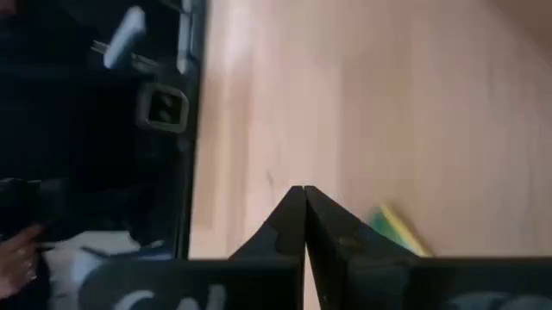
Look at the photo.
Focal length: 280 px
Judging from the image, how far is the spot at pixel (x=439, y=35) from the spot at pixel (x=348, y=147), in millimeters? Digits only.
79
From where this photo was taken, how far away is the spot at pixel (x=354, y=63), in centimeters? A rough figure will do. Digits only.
19
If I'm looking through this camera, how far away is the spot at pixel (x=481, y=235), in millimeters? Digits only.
128
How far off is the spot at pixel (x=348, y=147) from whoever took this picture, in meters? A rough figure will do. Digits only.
0.18
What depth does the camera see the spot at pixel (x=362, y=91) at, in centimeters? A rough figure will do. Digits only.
18
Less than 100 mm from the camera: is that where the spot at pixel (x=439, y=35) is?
Nope.
